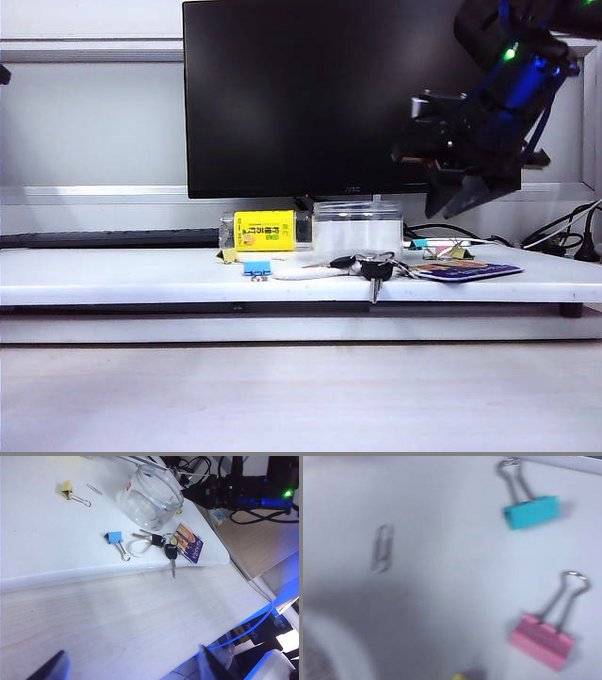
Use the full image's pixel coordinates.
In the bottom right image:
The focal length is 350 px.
does the camera sit more than 10 centimeters from the spot at pixel (600, 667)
Answer in JSON.
Answer: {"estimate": true}
Give me the direct distance from the spot at pixel (600, 667) to the spot at pixel (435, 647). Use cm. Answer in JSON.
Answer: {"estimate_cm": 7.6}
Quick one: depth of the spot at pixel (541, 589)? Use cm. Answer in JSON.
Answer: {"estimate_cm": 17.2}
Determine whether the spot at pixel (435, 647) or the spot at pixel (423, 501) is closer to the camera. Answer in JSON.
Answer: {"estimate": "spot at pixel (435, 647)"}
Say the depth of the spot at pixel (465, 505). Use cm. Answer in JSON.
Answer: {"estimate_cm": 20.0}
Give the 3D distance separating the spot at pixel (465, 505) and the spot at pixel (541, 589). Use cm. Answer in JSON.
Answer: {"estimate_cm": 6.5}
What's the depth to the spot at pixel (476, 516)? Use cm. Answer in JSON.
Answer: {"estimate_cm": 19.6}
